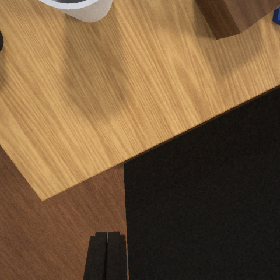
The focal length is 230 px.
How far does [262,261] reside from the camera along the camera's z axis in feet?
1.26

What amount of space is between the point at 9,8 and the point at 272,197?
53.9cm

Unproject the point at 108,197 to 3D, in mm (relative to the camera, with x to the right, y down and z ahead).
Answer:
(-147, 265, 1041)

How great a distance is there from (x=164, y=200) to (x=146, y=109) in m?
0.43

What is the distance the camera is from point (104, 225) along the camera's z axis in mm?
1087

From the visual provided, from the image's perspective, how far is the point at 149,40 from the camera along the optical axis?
23.4 centimetres

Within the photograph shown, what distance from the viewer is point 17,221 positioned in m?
1.04

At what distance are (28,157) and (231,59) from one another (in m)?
0.25

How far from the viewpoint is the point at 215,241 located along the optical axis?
0.45m

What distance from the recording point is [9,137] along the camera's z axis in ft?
0.83

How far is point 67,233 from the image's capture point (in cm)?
108.4

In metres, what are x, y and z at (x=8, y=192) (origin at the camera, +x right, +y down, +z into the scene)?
(-0.594, 0.240, 0.991)

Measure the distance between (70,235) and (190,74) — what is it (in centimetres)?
107.4

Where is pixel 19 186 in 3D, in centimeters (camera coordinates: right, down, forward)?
(-54.1, 20.9, 98.6)

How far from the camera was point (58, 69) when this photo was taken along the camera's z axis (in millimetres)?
234

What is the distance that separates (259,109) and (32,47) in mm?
831

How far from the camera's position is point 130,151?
0.27 metres
